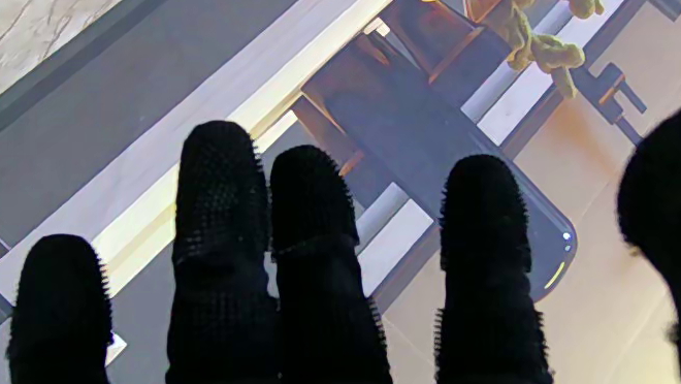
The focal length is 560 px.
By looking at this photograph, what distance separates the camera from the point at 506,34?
1.636 feet

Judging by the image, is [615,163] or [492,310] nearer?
[492,310]

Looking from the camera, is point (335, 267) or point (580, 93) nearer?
point (335, 267)

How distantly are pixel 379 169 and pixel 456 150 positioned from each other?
69mm

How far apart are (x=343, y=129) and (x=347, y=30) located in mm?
83

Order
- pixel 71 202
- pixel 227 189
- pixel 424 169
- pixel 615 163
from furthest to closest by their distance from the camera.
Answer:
pixel 615 163 → pixel 424 169 → pixel 71 202 → pixel 227 189

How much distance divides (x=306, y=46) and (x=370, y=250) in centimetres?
16.7

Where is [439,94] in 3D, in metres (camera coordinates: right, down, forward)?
(0.082, -0.081, 0.469)

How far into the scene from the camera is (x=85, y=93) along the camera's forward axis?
0.40 m

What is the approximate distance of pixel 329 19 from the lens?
0.46 m

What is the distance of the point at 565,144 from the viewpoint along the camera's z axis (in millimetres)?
491

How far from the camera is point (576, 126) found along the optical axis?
0.50m

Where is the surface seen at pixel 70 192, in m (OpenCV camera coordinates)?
(-0.185, 0.000, 0.382)

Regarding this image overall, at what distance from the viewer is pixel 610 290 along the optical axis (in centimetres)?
47.4

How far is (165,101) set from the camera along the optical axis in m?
0.41

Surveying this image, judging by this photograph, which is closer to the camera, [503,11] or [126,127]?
[126,127]

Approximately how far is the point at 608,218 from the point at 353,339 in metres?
0.44

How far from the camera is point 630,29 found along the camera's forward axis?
538 millimetres

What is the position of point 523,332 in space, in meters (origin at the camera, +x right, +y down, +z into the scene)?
(0.037, 0.029, 0.114)

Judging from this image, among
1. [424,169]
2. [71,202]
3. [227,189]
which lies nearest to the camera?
[227,189]

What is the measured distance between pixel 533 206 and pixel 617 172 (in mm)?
92

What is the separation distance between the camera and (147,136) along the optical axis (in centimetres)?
40.2

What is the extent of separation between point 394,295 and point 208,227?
32.6 cm
